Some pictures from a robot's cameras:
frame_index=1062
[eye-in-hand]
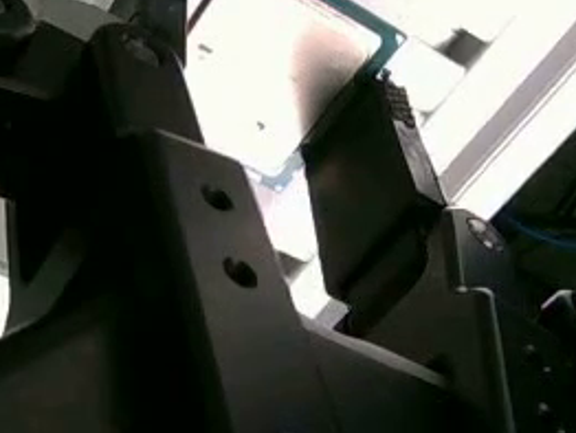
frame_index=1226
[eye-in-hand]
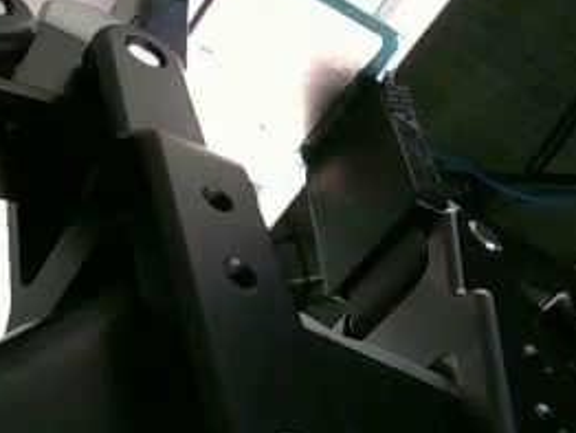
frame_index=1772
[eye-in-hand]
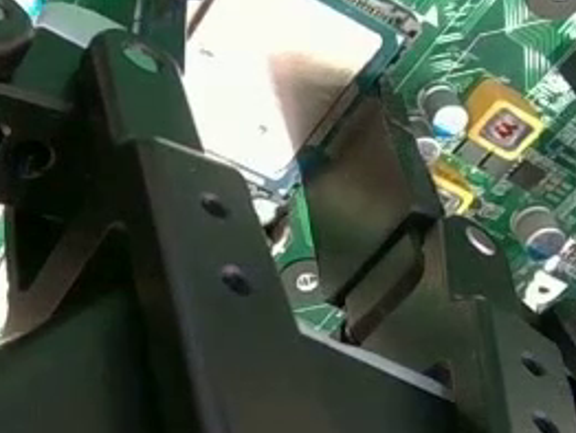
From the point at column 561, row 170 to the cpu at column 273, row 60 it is 2.5 inches.
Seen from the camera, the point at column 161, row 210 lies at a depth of 3.4 inches.
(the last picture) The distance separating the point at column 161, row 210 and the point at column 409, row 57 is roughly 3.2 inches.
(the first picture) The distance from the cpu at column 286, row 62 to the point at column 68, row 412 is 3.8 inches.
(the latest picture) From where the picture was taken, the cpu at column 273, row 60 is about 5.7 inches away.
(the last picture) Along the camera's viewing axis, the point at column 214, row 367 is 2.9 inches out.
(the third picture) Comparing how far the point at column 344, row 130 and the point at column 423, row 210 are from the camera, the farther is the point at column 344, row 130.
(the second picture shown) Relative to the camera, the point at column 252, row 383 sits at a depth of 2.9 inches.
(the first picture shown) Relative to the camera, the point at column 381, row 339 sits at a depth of 4.9 inches.
